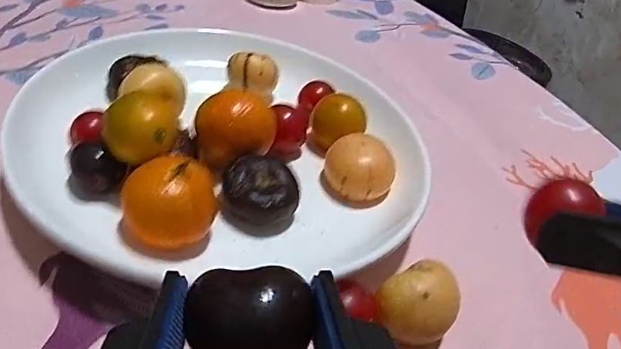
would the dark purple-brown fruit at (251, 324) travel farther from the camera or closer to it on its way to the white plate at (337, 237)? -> Farther
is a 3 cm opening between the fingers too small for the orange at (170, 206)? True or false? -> True
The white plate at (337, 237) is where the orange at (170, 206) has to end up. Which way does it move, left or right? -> Right
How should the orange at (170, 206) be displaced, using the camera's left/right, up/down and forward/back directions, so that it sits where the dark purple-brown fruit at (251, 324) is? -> Right 4 cm, down 2 cm and back 10 cm
